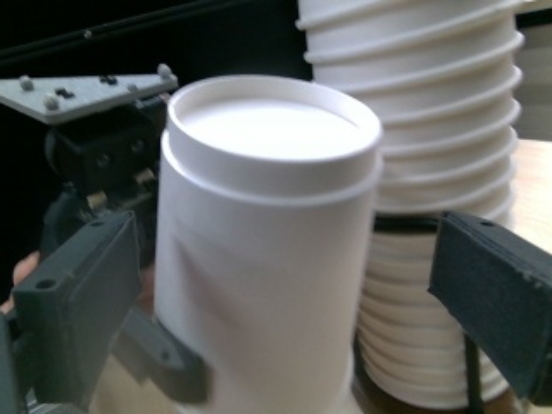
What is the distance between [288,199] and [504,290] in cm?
4.7

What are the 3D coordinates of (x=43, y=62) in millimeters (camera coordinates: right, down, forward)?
(-679, -422, 1046)

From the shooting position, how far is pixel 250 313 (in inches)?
4.08

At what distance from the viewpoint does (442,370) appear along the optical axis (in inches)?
7.78

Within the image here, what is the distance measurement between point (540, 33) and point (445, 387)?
158.6 cm

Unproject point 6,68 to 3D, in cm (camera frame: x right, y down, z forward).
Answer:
(-76.6, -39.5, 100.6)

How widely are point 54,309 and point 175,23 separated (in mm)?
1319

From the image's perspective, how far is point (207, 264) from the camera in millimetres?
100

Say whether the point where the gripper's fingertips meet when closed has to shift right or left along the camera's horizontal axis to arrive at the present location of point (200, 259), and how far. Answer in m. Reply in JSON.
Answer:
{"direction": "left", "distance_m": 0.022}

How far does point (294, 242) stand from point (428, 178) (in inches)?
3.36

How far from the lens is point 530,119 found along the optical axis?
1.499 metres

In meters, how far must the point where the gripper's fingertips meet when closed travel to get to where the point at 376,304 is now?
0.106

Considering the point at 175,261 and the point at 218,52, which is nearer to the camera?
the point at 175,261

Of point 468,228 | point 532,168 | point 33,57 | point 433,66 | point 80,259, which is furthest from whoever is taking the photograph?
point 33,57

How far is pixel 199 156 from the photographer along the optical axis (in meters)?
0.090

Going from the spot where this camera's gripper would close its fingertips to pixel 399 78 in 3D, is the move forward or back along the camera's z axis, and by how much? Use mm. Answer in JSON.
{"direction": "forward", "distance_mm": 28}

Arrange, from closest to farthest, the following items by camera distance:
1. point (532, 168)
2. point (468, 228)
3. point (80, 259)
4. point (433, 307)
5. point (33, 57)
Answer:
point (80, 259) < point (468, 228) < point (433, 307) < point (532, 168) < point (33, 57)

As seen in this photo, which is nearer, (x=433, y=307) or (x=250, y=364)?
(x=250, y=364)

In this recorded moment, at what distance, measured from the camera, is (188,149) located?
0.092 meters

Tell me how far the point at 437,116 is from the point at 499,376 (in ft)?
0.508

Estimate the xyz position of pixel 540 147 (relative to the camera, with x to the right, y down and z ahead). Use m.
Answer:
(0.339, -0.077, 0.502)

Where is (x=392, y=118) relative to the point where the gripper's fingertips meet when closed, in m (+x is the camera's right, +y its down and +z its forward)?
(0.043, -0.040, 0.034)

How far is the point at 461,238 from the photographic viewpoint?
89 millimetres

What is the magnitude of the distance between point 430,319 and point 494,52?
120 millimetres

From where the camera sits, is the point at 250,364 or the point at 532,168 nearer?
the point at 250,364

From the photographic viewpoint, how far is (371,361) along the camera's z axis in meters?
0.217

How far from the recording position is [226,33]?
1280 millimetres
